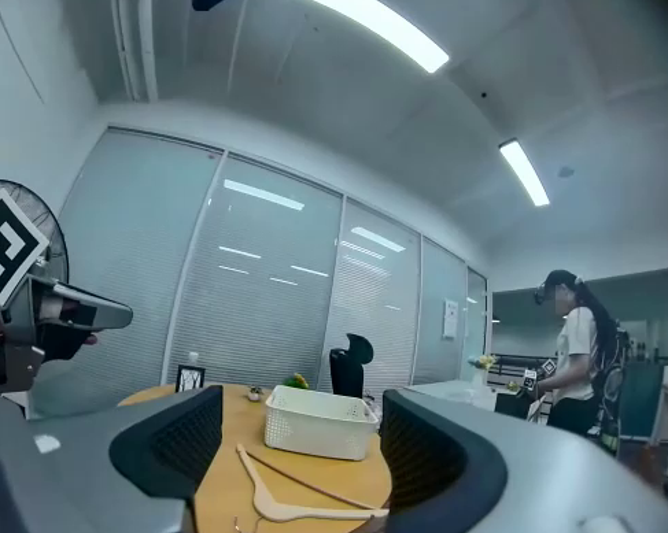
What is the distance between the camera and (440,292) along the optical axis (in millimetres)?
2383

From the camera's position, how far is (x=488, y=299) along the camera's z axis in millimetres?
3147

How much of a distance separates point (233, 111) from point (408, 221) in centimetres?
205.4

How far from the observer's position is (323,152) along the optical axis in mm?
1917

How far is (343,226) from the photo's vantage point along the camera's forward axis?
1822 millimetres

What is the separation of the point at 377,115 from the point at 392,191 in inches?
35.03

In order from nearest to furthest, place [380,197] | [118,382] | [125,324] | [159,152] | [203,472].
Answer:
[203,472] → [125,324] → [118,382] → [159,152] → [380,197]

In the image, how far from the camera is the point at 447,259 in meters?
2.59

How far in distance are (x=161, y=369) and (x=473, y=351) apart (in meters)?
3.66

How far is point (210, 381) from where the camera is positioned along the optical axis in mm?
1053

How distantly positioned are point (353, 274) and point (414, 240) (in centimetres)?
98.4

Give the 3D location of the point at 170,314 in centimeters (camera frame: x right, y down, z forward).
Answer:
(-100.6, 28.0, 102.4)

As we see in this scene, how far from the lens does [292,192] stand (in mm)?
1650

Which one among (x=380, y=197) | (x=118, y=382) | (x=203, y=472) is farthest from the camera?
(x=380, y=197)

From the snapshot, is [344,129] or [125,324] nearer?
[125,324]

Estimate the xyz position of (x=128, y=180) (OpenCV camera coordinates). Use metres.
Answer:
(-1.413, -0.677, 1.011)

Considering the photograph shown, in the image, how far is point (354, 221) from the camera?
6.247ft

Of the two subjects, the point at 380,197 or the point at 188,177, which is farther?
the point at 380,197

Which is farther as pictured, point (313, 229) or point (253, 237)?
point (313, 229)

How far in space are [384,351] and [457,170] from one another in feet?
8.58

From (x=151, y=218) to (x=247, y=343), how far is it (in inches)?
42.61

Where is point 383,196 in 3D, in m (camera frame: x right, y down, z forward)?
(0.527, -0.740, 2.187)

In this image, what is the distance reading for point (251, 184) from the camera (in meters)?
1.49
